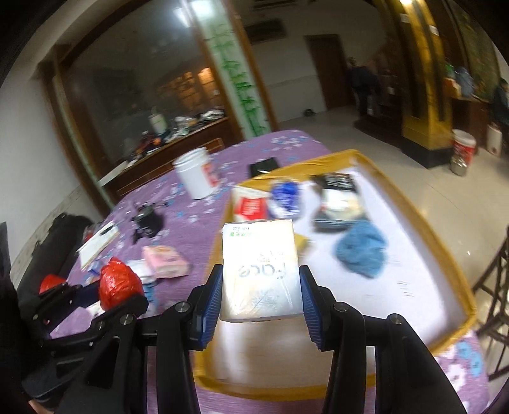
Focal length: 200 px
1. If the camera may only move in a straight line, which of the white tissue pack or the blue wrapper is the longer trip to bump?
the blue wrapper
2. A time-of-flight sensor at the camera times light round trips. Which gives the shorter round trip: the blue wrapper or the white tissue pack?
the white tissue pack
